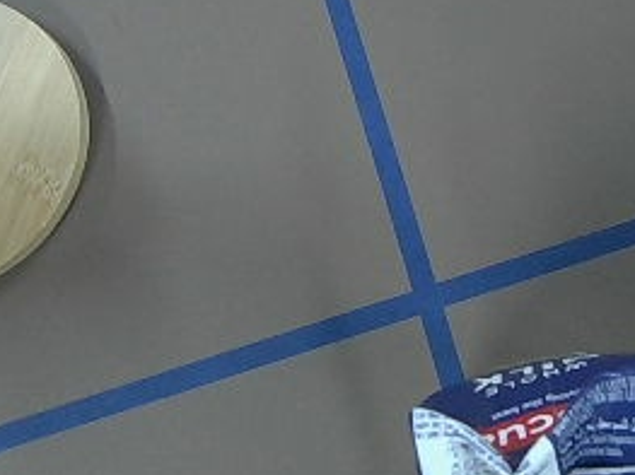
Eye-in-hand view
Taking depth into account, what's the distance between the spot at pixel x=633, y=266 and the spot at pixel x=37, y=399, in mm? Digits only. 246
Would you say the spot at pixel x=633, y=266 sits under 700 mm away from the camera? Yes.
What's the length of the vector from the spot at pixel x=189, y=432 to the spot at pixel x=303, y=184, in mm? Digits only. 108
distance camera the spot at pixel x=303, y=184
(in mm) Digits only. 473
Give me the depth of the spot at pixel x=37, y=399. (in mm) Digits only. 483
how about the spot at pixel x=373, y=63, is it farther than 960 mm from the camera No.
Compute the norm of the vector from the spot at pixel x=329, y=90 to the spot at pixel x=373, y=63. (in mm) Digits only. 22
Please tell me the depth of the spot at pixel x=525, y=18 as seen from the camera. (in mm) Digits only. 464
